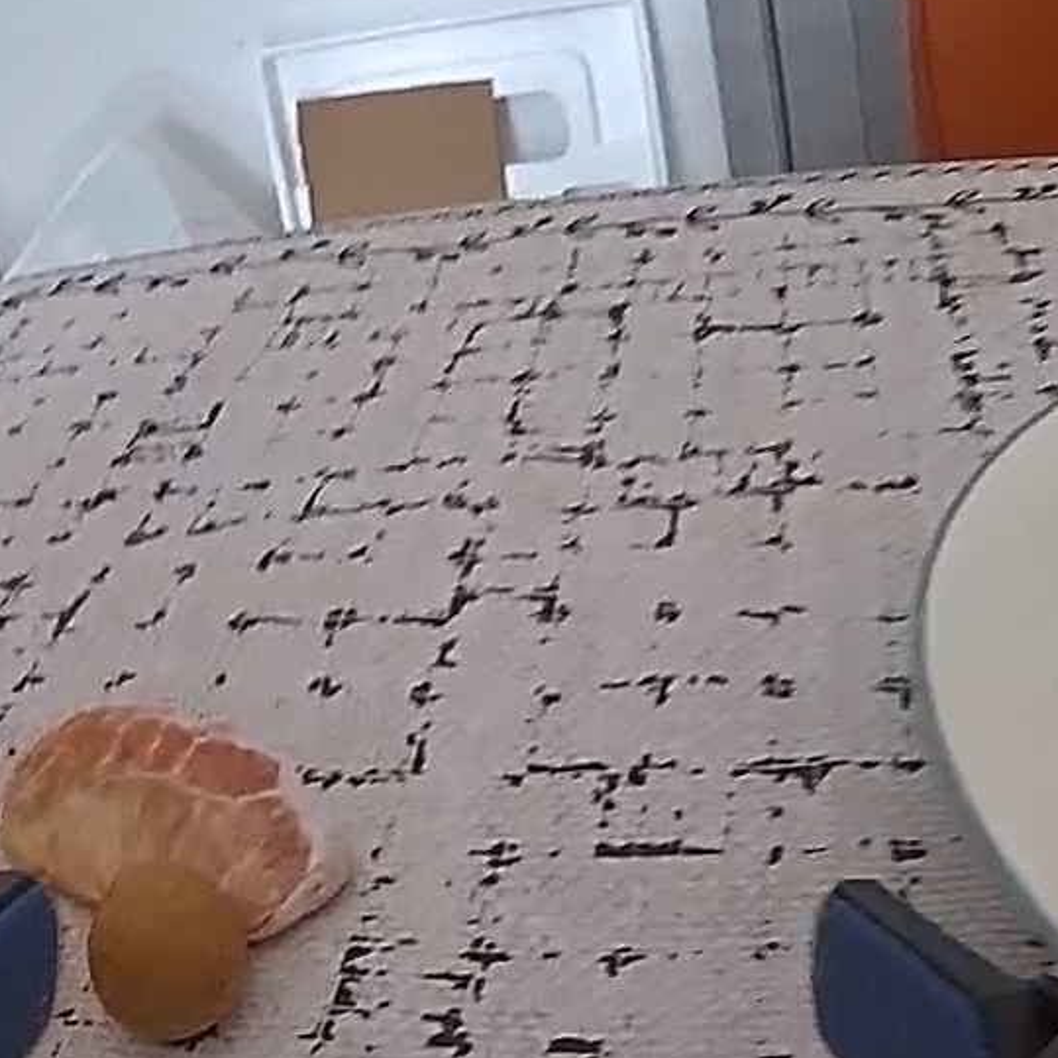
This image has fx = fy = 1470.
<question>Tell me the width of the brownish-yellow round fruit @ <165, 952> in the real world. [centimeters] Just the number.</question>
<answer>2.5</answer>
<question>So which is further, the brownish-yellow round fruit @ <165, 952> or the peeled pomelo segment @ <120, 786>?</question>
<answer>peeled pomelo segment</answer>
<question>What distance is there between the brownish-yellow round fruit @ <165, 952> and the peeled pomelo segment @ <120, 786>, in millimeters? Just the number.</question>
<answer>41</answer>
